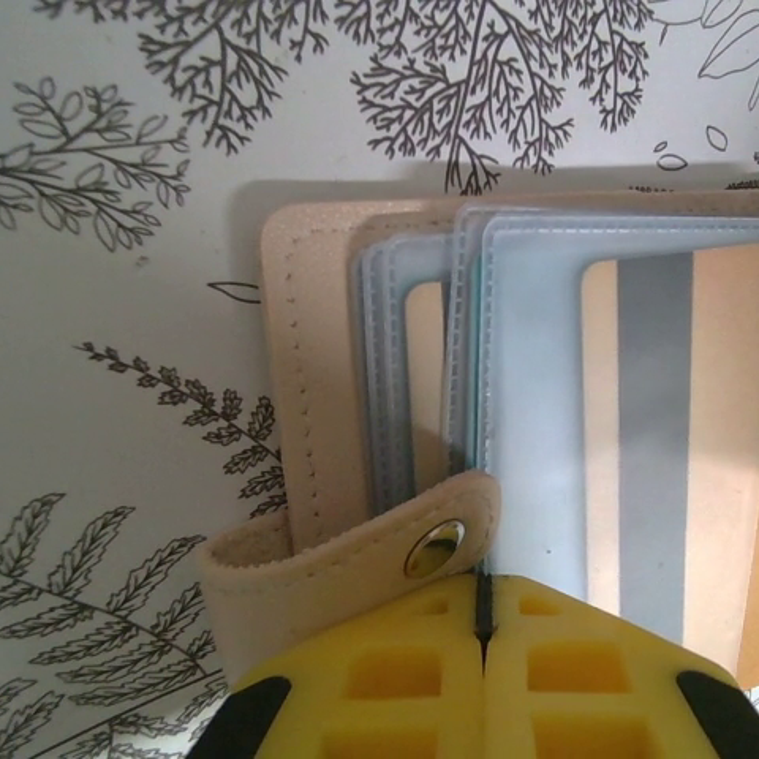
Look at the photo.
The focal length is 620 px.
Operator: What translation, sideways and vertical only, points the jaws at the card holder at column 315, row 397 (inches)?
Robot: left: 0.9 inches, then up: 1.4 inches
